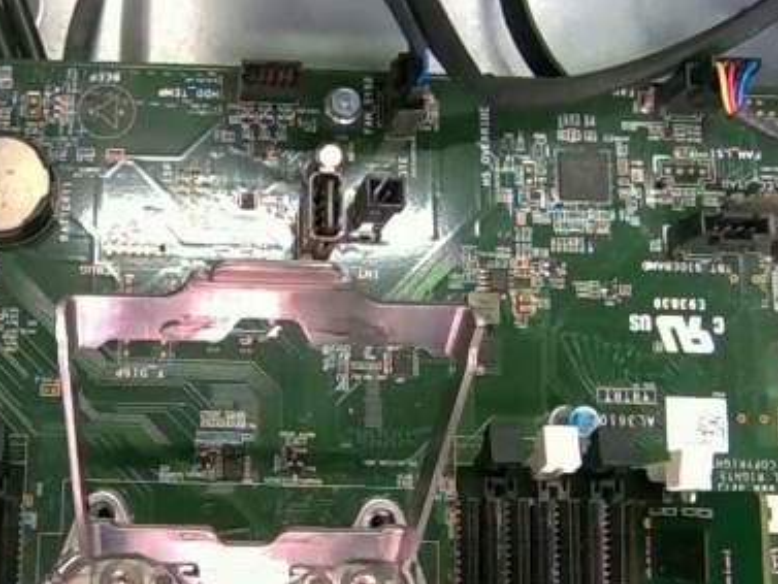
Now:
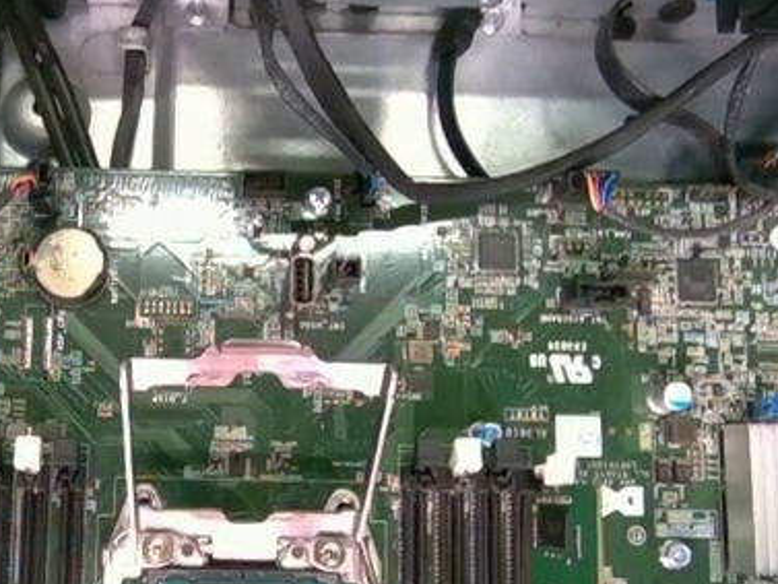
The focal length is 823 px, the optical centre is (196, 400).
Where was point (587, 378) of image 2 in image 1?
[706, 347]
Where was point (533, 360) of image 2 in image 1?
[634, 322]
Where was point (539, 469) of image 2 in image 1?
[657, 469]
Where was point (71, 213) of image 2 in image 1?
[6, 120]
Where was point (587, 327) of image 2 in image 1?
[705, 277]
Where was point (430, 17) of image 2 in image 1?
out of view
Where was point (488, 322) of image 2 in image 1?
[572, 271]
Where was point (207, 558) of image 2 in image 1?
out of view
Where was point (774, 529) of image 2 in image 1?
out of view
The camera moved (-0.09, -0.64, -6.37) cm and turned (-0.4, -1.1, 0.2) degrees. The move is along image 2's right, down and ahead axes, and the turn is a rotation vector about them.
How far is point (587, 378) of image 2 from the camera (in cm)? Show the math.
Same point in image 1: (706, 347)
Lens distortion: small
Without the rotation = (706, 347) rotated by (0.4, 1.1, -0.2) degrees = (728, 339)
Parallax in x = 728 - 587 = 141 px
Pixels from centre = 728 - 196 = 532 px
Depth = (focal length * move right - pixels from centre * move ahead) / parallax = (823 * (-0.09) - 532 * (-6.37)) / 141 = (-74.07 - (-3388.84)) / 141 = 3314.77 / 141 = 23.5 cm
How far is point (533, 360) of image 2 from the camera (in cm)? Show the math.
Same point in image 1: (634, 322)
Lens distortion: small
Without the rotation = (634, 322) rotated by (0.4, 1.1, -0.2) degrees = (655, 314)
Parallax in x = 655 - 533 = 122 px
Pixels from centre = 655 - 196 = 459 px
Depth = (focal length * move right - pixels from centre * move ahead) / parallax = (823 * (-0.09) - 459 * (-6.37)) / 122 = (-74.07 - (-2923.83)) / 122 = 2849.76 / 122 = 23.4 cm
